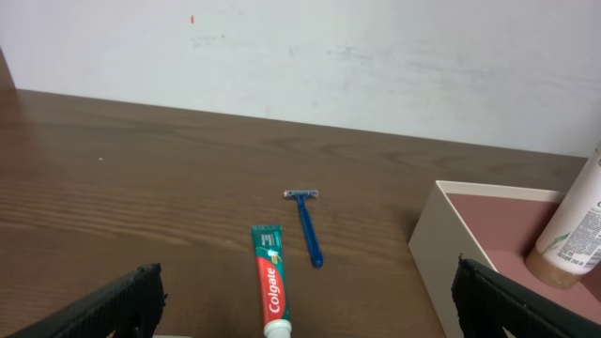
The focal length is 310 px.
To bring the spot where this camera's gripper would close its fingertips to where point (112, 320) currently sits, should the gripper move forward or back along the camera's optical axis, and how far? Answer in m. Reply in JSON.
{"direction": "back", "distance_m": 0.024}

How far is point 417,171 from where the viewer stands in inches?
20.00

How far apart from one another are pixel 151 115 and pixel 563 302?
2.133 ft

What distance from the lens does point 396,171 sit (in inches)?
19.68

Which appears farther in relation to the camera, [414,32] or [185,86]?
[185,86]

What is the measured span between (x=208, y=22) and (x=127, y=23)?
14.2cm

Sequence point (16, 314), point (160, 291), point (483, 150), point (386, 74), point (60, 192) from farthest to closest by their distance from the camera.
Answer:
point (483, 150)
point (386, 74)
point (60, 192)
point (16, 314)
point (160, 291)

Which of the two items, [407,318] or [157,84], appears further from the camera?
[157,84]

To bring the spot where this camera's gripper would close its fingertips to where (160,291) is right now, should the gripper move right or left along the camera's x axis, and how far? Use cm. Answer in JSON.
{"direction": "left", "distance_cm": 4.4}

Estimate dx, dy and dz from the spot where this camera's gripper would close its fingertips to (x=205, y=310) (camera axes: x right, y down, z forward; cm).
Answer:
(-8.2, 8.6, 16.3)

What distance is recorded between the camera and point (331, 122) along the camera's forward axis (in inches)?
24.41

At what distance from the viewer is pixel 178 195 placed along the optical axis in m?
0.383

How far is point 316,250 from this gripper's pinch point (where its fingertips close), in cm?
23.2

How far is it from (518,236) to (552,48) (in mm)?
396

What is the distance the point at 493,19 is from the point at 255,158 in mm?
464

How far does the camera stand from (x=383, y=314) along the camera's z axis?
27.4cm

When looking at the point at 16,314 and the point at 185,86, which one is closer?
the point at 16,314

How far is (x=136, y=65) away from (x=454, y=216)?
1.922 ft

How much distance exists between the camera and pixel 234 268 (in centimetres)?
29.9

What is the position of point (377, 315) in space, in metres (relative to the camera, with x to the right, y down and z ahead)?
(0.066, 0.131, 0.273)

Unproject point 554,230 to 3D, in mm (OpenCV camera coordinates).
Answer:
(257, 62, 308)

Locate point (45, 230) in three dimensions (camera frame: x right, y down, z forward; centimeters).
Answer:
(-26.4, 6.2, 31.0)

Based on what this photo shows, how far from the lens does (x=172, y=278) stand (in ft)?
0.919

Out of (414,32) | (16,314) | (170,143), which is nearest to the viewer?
(16,314)

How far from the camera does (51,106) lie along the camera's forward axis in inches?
21.65

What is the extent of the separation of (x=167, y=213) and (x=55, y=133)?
282 mm

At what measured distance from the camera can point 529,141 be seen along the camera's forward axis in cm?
63.3
